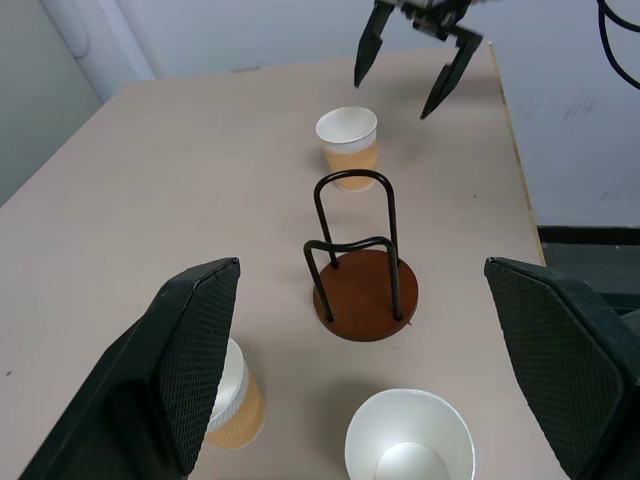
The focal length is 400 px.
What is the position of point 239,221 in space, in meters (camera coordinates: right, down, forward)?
(-0.100, -0.025, 0.496)

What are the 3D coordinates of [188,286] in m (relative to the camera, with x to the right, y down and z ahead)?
(-0.025, 0.009, 0.076)

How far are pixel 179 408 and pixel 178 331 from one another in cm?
1.3

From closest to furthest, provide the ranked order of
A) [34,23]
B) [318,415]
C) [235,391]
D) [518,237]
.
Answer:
1. [235,391]
2. [318,415]
3. [518,237]
4. [34,23]

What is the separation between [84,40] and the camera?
0.918 meters

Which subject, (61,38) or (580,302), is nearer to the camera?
(580,302)

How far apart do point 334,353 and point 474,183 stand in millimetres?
262

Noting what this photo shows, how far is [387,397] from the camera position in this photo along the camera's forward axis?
9.75 inches

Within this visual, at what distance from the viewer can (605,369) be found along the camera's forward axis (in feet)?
0.197

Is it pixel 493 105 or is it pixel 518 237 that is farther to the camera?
pixel 493 105

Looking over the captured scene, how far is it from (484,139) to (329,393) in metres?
0.373

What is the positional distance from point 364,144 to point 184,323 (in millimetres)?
405

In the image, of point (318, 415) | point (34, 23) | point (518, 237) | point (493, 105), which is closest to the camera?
point (318, 415)

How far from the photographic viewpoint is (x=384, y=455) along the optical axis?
288mm

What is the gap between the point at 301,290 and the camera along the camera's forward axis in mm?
409

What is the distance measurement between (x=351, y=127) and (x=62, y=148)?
61.2 centimetres

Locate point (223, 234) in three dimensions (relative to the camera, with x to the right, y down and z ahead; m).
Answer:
(-0.118, -0.009, 0.487)

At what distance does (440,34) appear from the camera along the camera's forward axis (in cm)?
37.5

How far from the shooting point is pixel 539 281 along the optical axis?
78 mm

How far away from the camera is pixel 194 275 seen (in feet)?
0.269

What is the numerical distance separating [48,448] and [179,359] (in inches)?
0.80

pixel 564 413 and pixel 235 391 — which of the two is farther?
pixel 235 391

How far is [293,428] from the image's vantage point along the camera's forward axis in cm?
32.3
